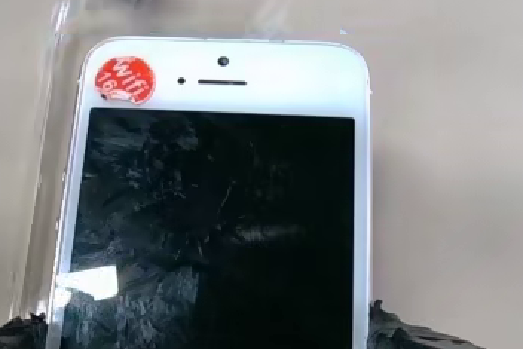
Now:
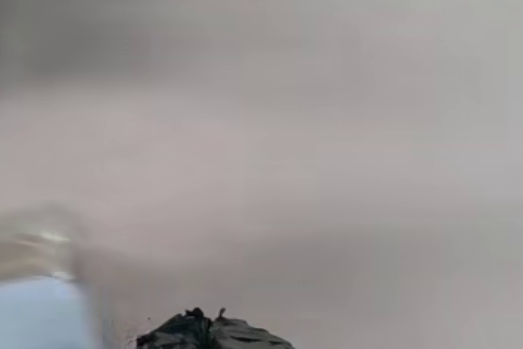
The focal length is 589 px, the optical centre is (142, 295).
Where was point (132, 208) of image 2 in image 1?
hidden
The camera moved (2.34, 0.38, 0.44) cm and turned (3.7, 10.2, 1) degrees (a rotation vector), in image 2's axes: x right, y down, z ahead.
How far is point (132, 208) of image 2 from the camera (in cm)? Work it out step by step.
Match in image 1: hidden, so can't triangulate
Depth ~ 13.1 cm
